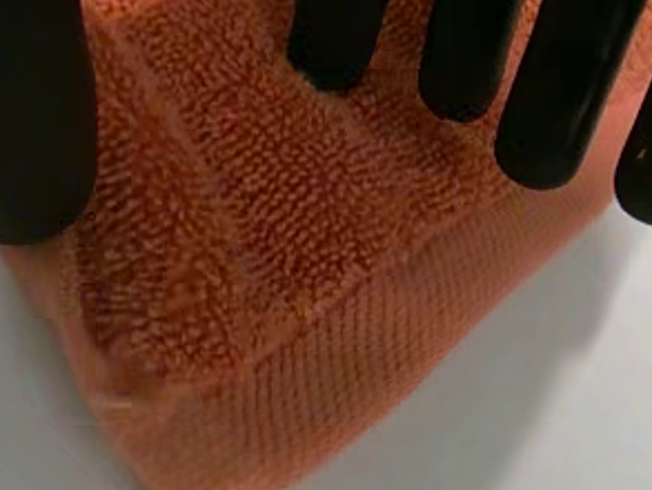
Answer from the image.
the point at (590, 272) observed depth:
17 cm
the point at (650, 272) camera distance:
17 cm
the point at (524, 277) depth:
16 cm
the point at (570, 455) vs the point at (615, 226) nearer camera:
the point at (570, 455)
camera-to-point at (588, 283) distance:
16 cm
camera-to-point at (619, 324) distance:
16 cm
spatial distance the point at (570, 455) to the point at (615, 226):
6 cm
